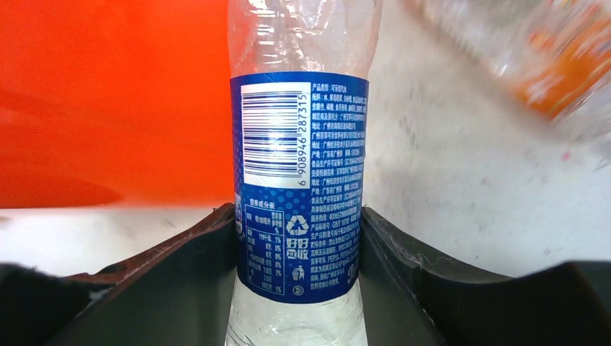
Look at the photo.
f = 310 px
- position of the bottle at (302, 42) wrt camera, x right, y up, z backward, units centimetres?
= (0.0, 3.9, -9.4)
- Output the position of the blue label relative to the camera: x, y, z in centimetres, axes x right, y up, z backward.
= (-0.1, 1.9, -9.4)
